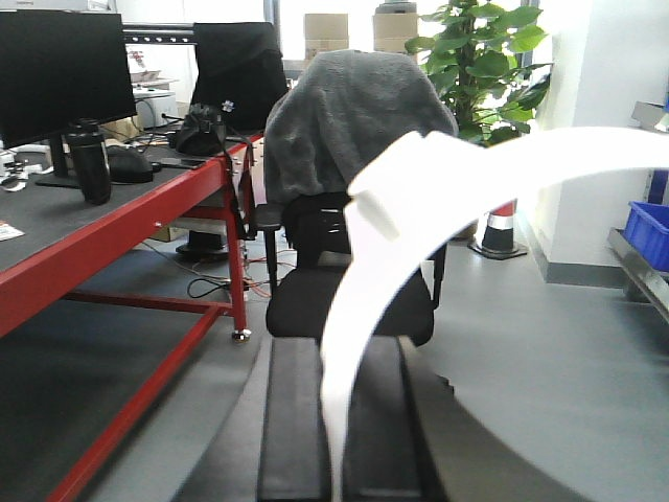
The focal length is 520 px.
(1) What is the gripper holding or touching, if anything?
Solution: Apparently a white curved strip
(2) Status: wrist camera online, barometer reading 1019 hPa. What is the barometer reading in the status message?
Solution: The barometer reading is 1019 hPa.
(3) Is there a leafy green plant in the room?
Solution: Yes, near the back.
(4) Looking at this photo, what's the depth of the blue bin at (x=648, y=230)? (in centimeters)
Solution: I'd say 187 centimetres.
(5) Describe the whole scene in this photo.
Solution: An indoor workspace has a red-framed desk with a monitor on the left and a black office chair draped with grey cloth in the middle. Behind them are a leafy green plant, cardboard boxes and a traffic cone on a grey floor. A white curved strip and dark gripper parts fill the foreground.
